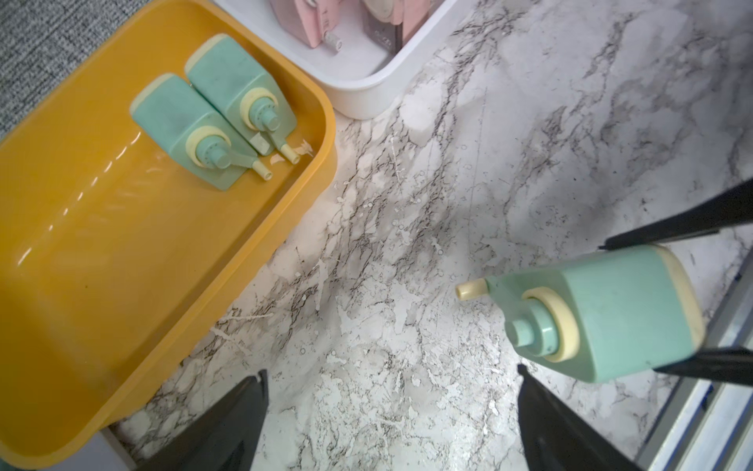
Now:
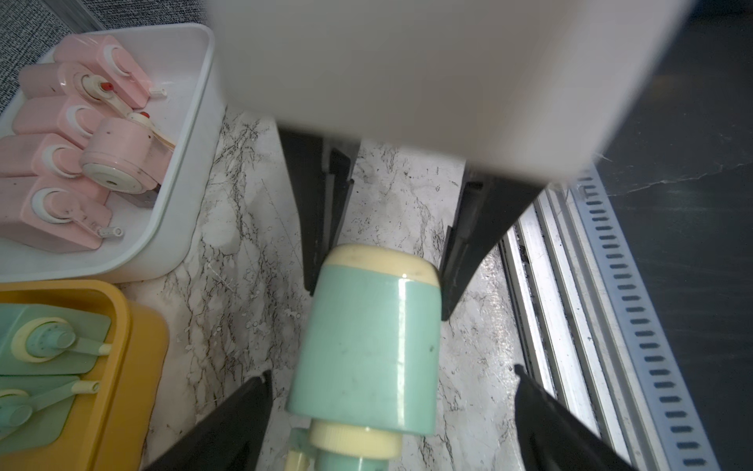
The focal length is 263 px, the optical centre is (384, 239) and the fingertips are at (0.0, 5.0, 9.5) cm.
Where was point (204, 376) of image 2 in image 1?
[340, 234]
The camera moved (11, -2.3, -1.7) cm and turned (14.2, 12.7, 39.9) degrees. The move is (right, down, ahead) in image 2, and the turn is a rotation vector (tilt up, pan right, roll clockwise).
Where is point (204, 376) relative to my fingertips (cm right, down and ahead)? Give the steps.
In image 1: (340, 234)
Lens distortion: small
Without the rotation = (340, 234) rotated by (-14.2, -12.7, -39.9) degrees = (310, 351)
Shift in x = 310 − 204 = 106 px
Pixels from centre = 310 − 384 = -74 px
Depth = (focal length × move right − pixels from centre × move ahead) ÷ shift = (263 × 11 − (-74) × (-1.7)) ÷ 106 = (2893 − 125.8) ÷ 106 = 2767.2 ÷ 106 = 26.1 cm
Right of the camera ≈ -18.0 cm
Down from the camera ≈ 12.6 cm
Offset = (right, down, depth) − fingertips = (-18.0, 12.6, 26.1) − (0.0, 5.0, 9.5) = (-18.0, 7.6, 16.6) cm
Between the fingers? no
